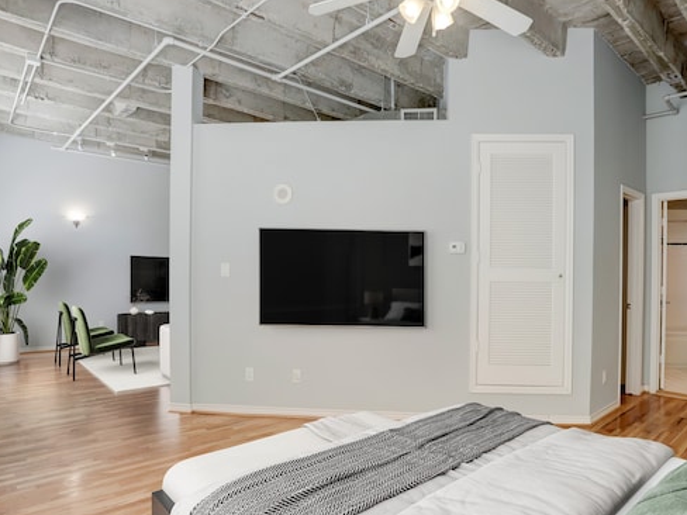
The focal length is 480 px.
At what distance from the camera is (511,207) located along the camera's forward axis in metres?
3.93

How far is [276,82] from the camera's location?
197 inches

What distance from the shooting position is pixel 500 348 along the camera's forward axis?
12.8ft

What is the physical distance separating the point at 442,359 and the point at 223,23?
10.6ft

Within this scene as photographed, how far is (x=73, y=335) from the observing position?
5.85 m

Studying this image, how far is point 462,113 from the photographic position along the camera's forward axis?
4.01 meters

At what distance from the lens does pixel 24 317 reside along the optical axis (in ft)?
23.1

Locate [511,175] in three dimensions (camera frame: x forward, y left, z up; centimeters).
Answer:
(393, -138, 67)

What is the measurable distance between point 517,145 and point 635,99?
1.71 m

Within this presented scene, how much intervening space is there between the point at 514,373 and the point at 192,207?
3.08 meters

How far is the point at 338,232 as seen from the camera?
409cm

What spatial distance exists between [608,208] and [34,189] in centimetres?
736

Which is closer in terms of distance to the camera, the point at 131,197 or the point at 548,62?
the point at 548,62

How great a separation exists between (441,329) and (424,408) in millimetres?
681

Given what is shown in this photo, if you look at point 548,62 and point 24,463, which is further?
point 548,62

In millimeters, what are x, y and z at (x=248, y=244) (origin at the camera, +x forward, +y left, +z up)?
(4217, 812, 111)

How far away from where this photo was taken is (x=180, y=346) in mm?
4252

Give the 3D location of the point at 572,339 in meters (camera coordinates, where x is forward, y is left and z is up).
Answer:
(3.85, -1.87, -0.67)

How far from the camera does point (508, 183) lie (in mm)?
3936

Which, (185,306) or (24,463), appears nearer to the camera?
(24,463)

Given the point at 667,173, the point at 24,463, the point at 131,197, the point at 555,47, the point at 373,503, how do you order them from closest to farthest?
the point at 373,503
the point at 24,463
the point at 555,47
the point at 667,173
the point at 131,197

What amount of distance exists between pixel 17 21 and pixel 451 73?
10.8 feet

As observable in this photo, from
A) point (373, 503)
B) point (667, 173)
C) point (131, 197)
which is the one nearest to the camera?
point (373, 503)
